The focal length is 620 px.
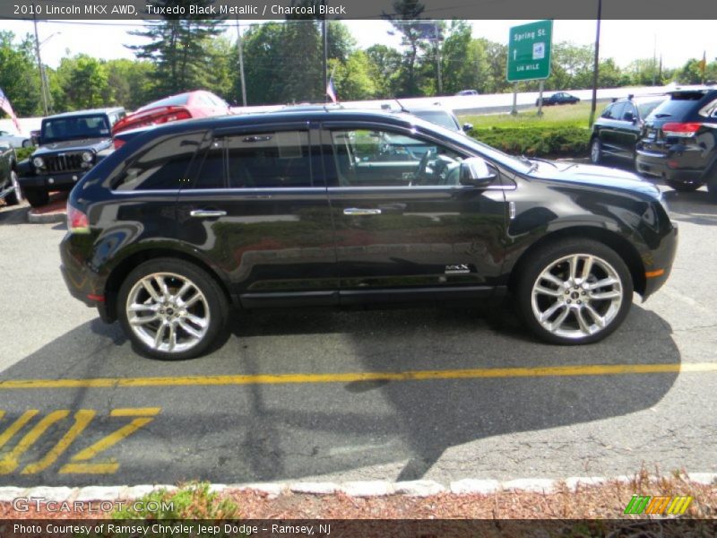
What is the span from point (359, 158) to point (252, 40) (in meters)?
65.2

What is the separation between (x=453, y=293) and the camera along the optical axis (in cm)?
454

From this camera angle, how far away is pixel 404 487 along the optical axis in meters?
2.80

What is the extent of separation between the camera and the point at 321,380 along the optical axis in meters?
4.25

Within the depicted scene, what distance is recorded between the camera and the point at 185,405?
3984 millimetres

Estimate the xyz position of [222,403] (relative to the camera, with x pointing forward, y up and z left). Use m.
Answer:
(4.01, -0.87, 0.88)

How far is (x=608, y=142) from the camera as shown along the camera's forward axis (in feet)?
42.3

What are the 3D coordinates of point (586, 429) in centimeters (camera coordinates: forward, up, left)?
(345, -90, -128)

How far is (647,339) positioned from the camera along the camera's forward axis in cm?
465

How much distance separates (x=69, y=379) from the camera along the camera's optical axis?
4453 millimetres

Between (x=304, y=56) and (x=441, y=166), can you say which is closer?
(x=441, y=166)

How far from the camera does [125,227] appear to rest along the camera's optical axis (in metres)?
4.43

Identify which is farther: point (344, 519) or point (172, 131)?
point (172, 131)

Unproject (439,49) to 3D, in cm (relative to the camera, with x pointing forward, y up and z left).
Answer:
(7150, 2546, -942)

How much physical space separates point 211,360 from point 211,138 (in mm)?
1655

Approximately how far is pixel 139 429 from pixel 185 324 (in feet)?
3.37

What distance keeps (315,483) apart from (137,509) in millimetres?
802

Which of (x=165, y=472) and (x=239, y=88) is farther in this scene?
(x=239, y=88)

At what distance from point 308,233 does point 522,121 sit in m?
32.5

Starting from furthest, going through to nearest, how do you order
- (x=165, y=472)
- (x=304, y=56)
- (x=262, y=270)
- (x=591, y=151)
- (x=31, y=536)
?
1. (x=304, y=56)
2. (x=591, y=151)
3. (x=262, y=270)
4. (x=165, y=472)
5. (x=31, y=536)

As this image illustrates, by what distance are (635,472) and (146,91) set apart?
65.5 metres

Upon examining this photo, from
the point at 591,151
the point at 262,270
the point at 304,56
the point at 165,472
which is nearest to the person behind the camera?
the point at 165,472

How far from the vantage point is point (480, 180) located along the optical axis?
168 inches
